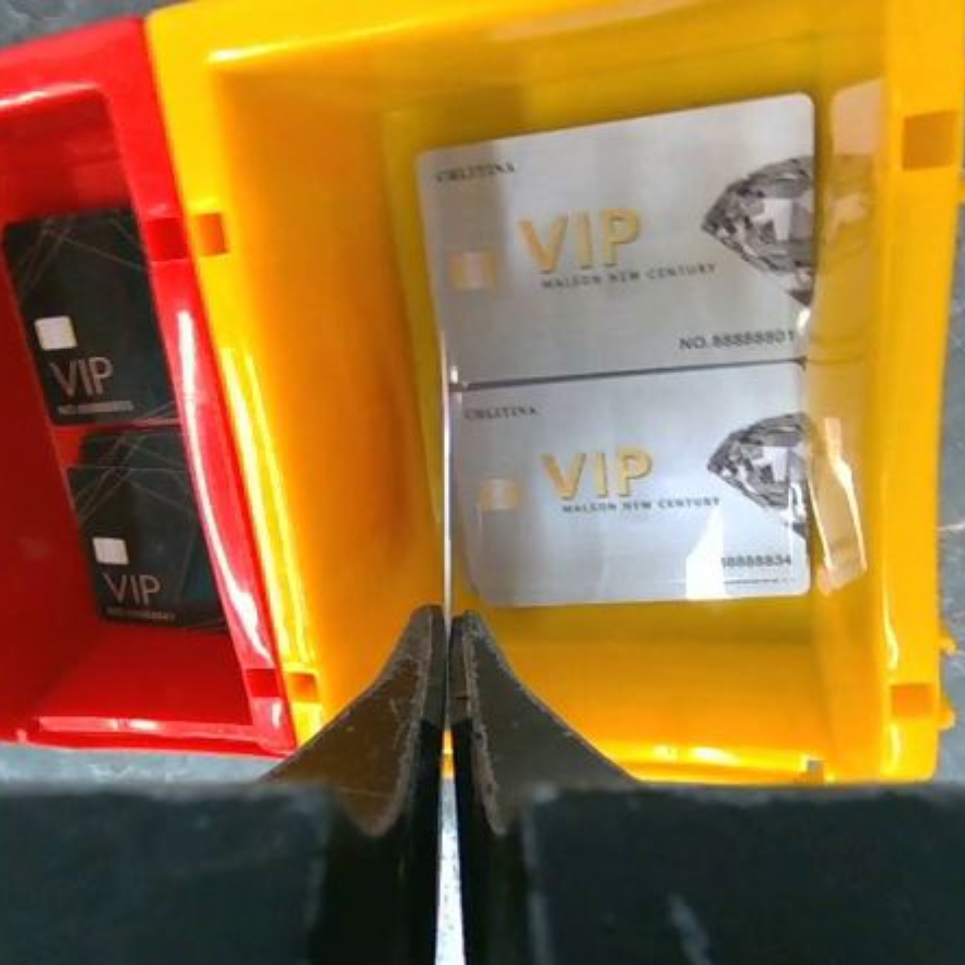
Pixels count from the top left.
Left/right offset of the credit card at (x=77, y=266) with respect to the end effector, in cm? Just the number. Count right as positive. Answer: -9.9
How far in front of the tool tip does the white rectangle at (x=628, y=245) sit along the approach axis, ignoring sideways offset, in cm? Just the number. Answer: 8.7
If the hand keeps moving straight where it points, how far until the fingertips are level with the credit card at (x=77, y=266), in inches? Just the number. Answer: 4.7
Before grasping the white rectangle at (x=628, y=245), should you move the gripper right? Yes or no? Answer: Yes
